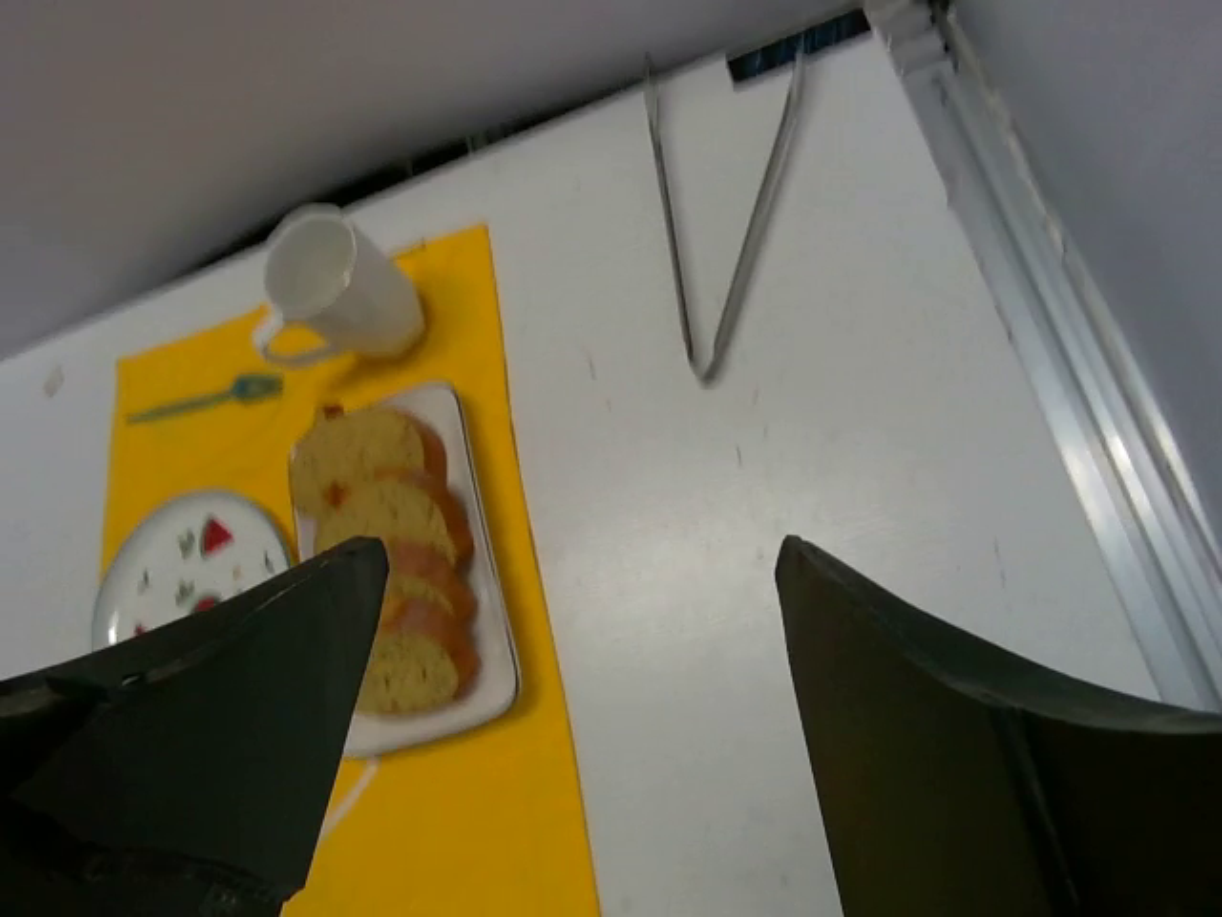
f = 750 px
Question: Report the point-to-point distance between the bread slice at (422, 660) and the round plate at (210, 543). Reply in plain English.
Answer: Looks like 257 millimeters.

Question: How wide is the white cup at (329, 281) from the gripper's point of view? Reply in plain English.
Answer: 100 millimeters wide.

Question: Say the depth of the bread slice at (422, 660). Reply in plain English.
Answer: Somewhere near 493 millimeters.

